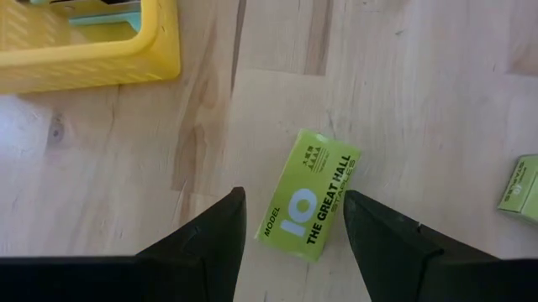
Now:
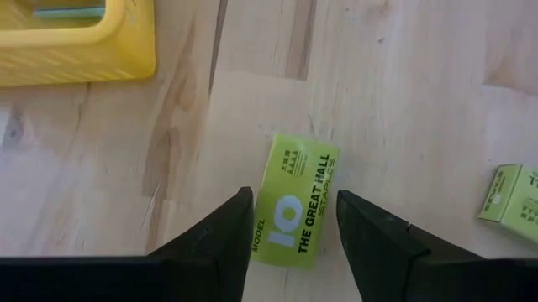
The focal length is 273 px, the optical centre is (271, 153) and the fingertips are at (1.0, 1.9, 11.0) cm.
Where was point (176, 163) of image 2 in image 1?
[202, 159]
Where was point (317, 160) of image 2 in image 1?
[338, 159]
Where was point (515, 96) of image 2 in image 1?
out of view
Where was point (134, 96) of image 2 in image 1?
[161, 96]
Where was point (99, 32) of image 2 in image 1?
[136, 45]
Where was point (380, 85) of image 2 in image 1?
[398, 77]
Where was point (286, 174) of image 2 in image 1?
[306, 168]
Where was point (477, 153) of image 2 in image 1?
[497, 143]
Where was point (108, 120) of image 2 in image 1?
[139, 119]
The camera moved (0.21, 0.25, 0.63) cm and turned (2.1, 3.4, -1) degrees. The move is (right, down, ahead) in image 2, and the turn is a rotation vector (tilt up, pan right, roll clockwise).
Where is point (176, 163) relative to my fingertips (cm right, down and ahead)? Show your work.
Match in image 1: (202, 159)
Lens distortion: small
With the camera's turn undone = (202, 159) rotated by (-2.1, -3.4, 1) degrees = (184, 168)
Shift in x = 184 - 176 = 8 px, too small to triangulate
Depth by eye ≈ 13.3 cm
Right of the camera = (x - centre x) × depth / focal length = (176 - 271) × 13.3 / 273 = -4.6 cm
Down from the camera = (y - centre y) × depth / focal length = (163 - 153) × 13.3 / 273 = 0.5 cm
Offset = (right, down, depth) - fingertips = (-4.6, 0.5, 13.3) - (1.0, 1.9, 11.0) = (-5.6, -1.4, 2.3) cm
Is that point where the fingertips would close? no
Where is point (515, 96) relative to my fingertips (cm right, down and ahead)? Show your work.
Match in image 1: out of view, so can't triangulate
Depth by eye ≈ 13.8 cm
Right of the camera ≈ 12.5 cm
Down from the camera ≈ -2.9 cm
Offset = (right, down, depth) - fingertips = (12.5, -2.9, 13.8) - (1.0, 1.9, 11.0) = (11.5, -4.8, 2.8) cm
Is that point where the fingertips would close? no
